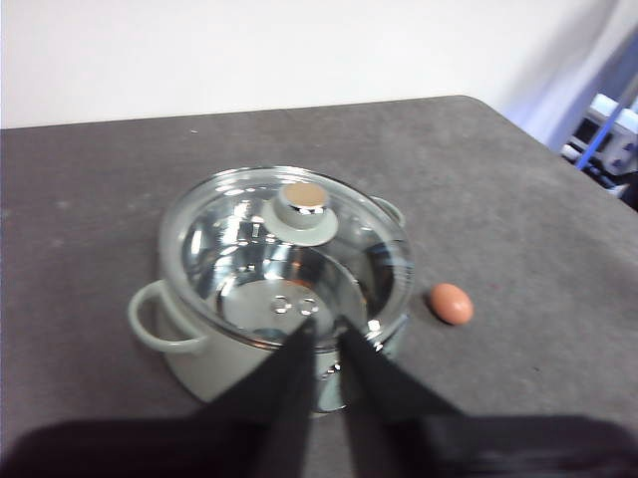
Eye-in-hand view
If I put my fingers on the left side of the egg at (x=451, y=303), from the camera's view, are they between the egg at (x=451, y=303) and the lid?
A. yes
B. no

A.

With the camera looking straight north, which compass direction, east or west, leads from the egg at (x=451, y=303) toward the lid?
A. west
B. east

A.

